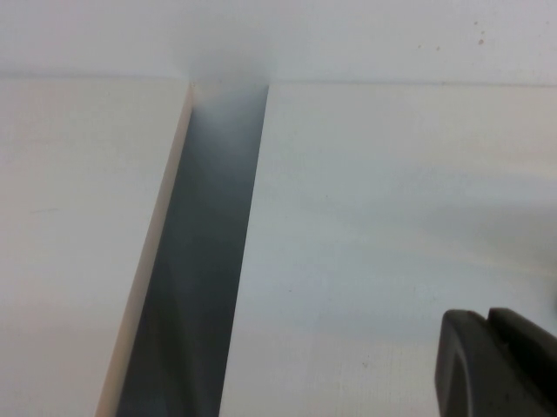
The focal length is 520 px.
depth of point (409, 380) (centimetres): 29.5
sensor-to-point (553, 130) distance (centimetres): 52.2
d(point (553, 130), point (298, 157)) (centimetres): 25.8
distance camera to point (336, 128) (centimetres): 52.3
farther from lens, point (214, 128) or point (83, 252): point (214, 128)
foreground pick, point (197, 89) vs point (298, 157): point (298, 157)
